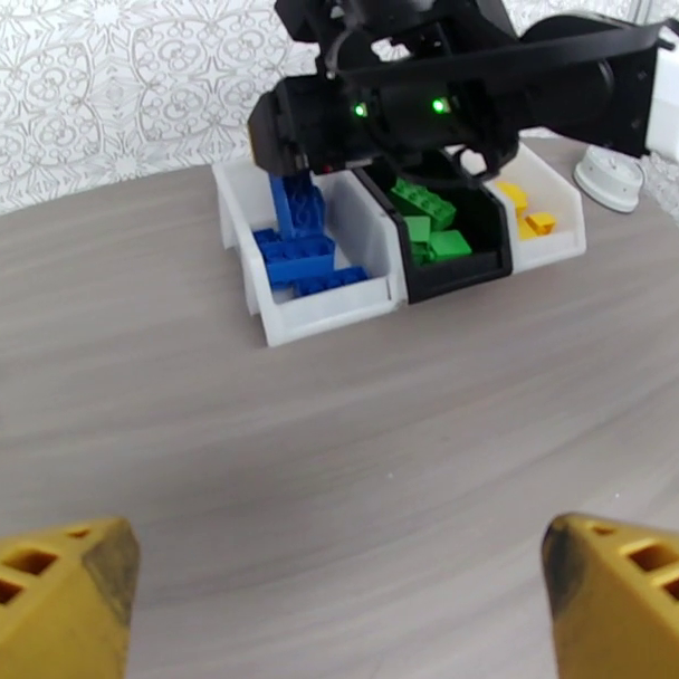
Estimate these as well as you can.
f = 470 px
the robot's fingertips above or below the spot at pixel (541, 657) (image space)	above
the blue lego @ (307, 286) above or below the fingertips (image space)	above
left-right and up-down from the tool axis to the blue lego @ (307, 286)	2.1 cm left, 6.9 cm down
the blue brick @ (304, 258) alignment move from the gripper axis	2.3 cm left, 4.4 cm down
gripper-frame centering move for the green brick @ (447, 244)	10.9 cm right, 4.6 cm down
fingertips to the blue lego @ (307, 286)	31.6 cm
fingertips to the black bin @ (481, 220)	40.0 cm
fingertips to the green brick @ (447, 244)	37.6 cm
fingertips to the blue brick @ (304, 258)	31.3 cm
